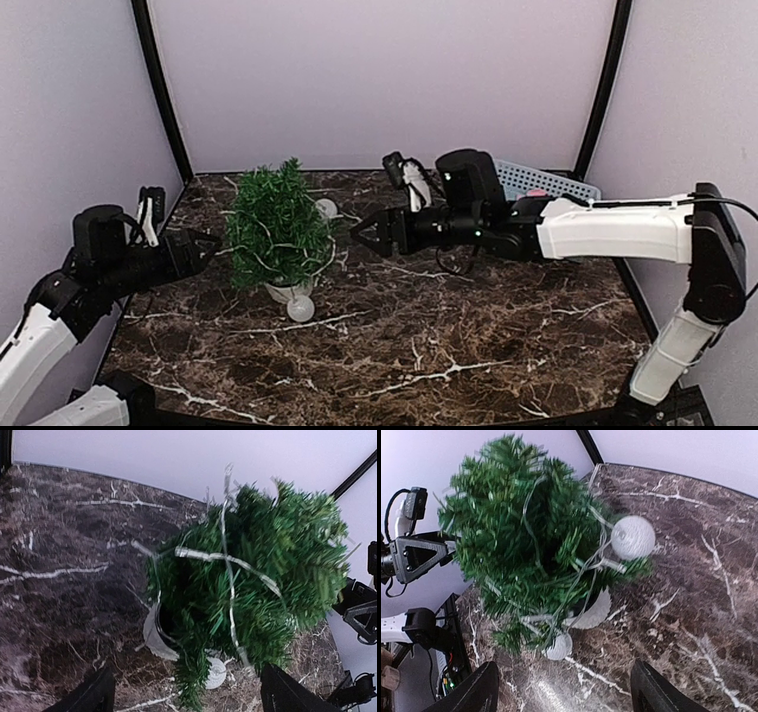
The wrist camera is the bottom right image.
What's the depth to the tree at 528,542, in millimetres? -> 172 mm
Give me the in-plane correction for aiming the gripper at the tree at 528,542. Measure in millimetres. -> 32 mm to the left and 36 mm up
